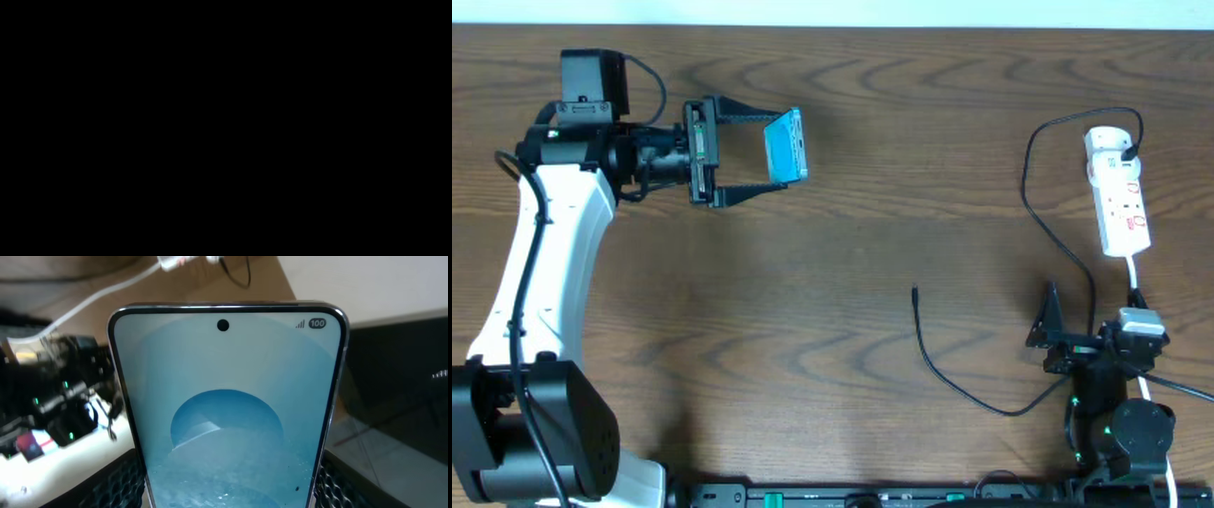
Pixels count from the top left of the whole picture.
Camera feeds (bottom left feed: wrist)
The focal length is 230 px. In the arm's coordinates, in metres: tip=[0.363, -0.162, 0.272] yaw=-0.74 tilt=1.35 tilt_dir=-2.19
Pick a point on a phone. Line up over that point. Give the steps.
Phone: at (231, 432)
Where the gripper would land: (223, 462)
Error right in the image ≈ 0.011 m
Error up in the image ≈ 0.012 m
Image right, in the arm's axes = (cos(yaw), sin(yaw)) = (cos(-0.74), sin(-0.74)) = (0.738, -0.674)
Image up, in the arm's axes = (-sin(yaw), cos(yaw)) = (0.674, 0.738)
Move = error right × image right + error up × image up = 0.011 × (0.738, -0.674) + 0.012 × (0.674, 0.738) = (0.016, 0.001) m
New position = tip + move = (0.363, -0.162) + (0.016, 0.001) = (0.379, -0.161) m
Length of the move = √(0.016² + 0.001²) = 0.016 m
Lined up to begin with (within 0.02 m)? 0.016 < 0.02, so yes
